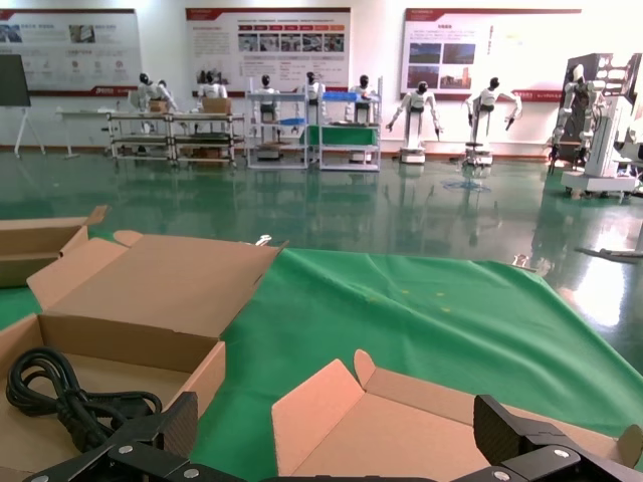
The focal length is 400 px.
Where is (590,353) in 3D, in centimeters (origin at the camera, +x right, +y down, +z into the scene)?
(33.9, 14.2, 49.4)

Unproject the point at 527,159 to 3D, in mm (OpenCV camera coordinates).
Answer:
(2849, -1164, 5445)

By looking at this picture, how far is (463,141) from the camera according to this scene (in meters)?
5.336

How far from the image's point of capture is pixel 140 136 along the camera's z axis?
543.0 cm

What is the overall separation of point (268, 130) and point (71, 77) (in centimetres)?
308.1

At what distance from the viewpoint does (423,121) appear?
512.8 cm

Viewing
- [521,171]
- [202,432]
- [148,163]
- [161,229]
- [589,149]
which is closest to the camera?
[202,432]

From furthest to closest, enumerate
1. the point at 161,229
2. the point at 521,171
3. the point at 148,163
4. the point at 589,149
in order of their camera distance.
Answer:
the point at 148,163
the point at 521,171
the point at 589,149
the point at 161,229

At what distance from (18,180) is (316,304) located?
513.0 cm

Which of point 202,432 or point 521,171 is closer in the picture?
point 202,432

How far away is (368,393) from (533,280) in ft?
1.381

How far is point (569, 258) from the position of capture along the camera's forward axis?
104.09 inches

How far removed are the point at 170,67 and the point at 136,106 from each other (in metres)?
0.747

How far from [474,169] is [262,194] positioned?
280.0 cm

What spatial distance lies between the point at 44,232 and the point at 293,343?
0.599m

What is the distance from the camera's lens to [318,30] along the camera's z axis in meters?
5.264

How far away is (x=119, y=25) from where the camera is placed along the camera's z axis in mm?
5448

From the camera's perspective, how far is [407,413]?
1.279ft

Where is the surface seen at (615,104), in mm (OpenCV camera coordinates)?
(2818, -1330, 3755)

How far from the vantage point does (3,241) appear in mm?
756

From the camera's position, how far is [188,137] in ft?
17.187

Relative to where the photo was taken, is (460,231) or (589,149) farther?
(589,149)
